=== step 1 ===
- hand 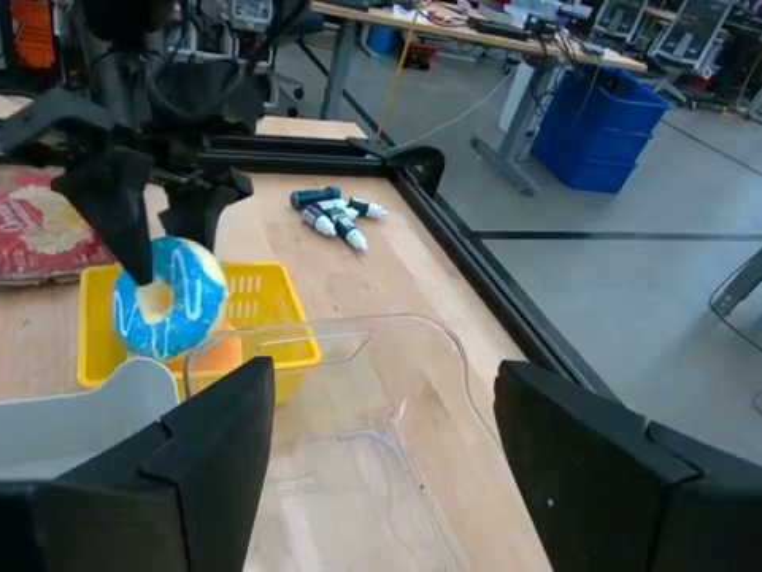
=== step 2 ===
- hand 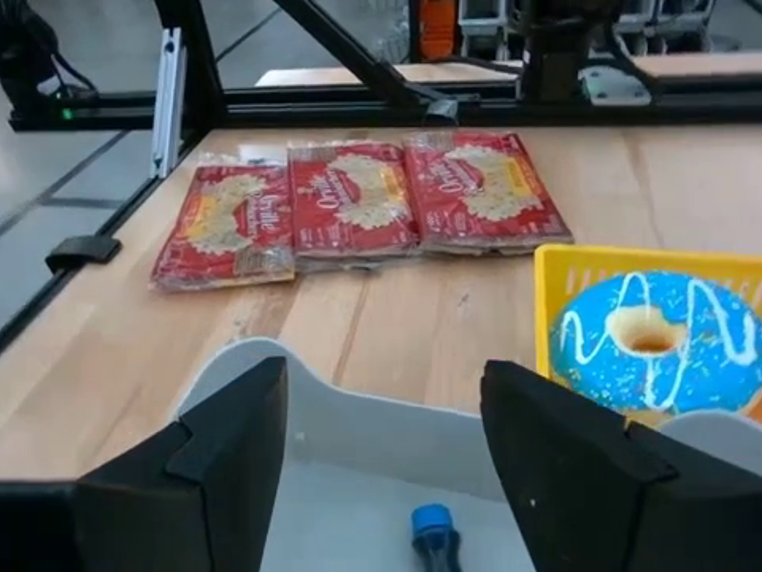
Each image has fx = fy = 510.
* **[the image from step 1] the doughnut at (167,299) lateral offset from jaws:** Left by 11.7 centimeters.
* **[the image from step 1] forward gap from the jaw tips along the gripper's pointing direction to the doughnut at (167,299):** 20.9 centimeters.
